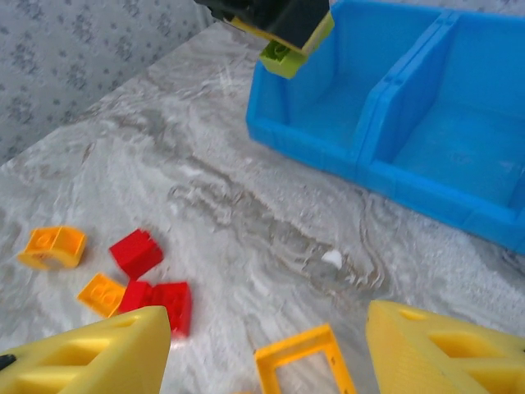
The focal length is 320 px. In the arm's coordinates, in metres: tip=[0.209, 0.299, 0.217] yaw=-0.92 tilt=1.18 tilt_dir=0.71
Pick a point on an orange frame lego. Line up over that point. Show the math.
Orange frame lego: at (305, 366)
Where the gripper would land: below the picture
Gap right in the picture: about 0.000 m
Gap up in the picture: about 0.036 m
Picture right, in the arm's axes = (cos(yaw), sin(yaw)) = (cos(-0.92), sin(-0.92)) = (0.606, -0.796)
Picture up, in the arm's axes = (-sin(yaw), cos(yaw)) = (0.796, 0.606)
Move = gap right * picture right + gap up * picture up = 0.000 * (0.606, -0.796) + 0.036 * (0.796, 0.606) = (0.029, 0.022) m
Target = tip + move = (0.209, 0.299) + (0.029, 0.022) = (0.238, 0.321) m
Distance to move = sqrt(0.029^2 + 0.022^2) = 0.036 m
Already lined up (within 0.02 m)? 0.036 >= 0.02, so no
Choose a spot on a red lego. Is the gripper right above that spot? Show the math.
Red lego: at (137, 253)
Where the gripper would land: below the picture
Gap right in the picture: about -0.157 m
Gap up in the picture: about 0.141 m
Picture right, in the arm's axes = (cos(yaw), sin(yaw)) = (cos(-0.92), sin(-0.92)) = (0.606, -0.796)
Picture up, in the arm's axes = (-sin(yaw), cos(yaw)) = (0.796, 0.606)
Move = gap right * picture right + gap up * picture up = -0.157 * (0.606, -0.796) + 0.141 * (0.796, 0.606) = (0.017, 0.210) m
Target = tip + move = (0.209, 0.299) + (0.017, 0.210) = (0.226, 0.509) m
Distance to move = sqrt(0.017^2 + 0.210^2) = 0.211 m
Lined up (within 0.02 m)? 0.211 >= 0.02, so no
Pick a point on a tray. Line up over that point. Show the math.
Tray: at (360, 156)
Where the gripper would land: below the picture
Gap right in the picture: about 0.078 m
Gap up in the picture: about 0.207 m
Picture right, in the arm's axes = (cos(yaw), sin(yaw)) = (cos(-0.92), sin(-0.92)) = (0.606, -0.796)
Picture up, in the arm's axes = (-sin(yaw), cos(yaw)) = (0.796, 0.606)
Move = gap right * picture right + gap up * picture up = 0.078 * (0.606, -0.796) + 0.207 * (0.796, 0.606) = (0.212, 0.063) m
Target = tip + move = (0.209, 0.299) + (0.212, 0.063) = (0.421, 0.362) m
Distance to move = sqrt(0.212^2 + 0.063^2) = 0.221 m
Already lined up (within 0.02 m)? 0.221 >= 0.02, so no
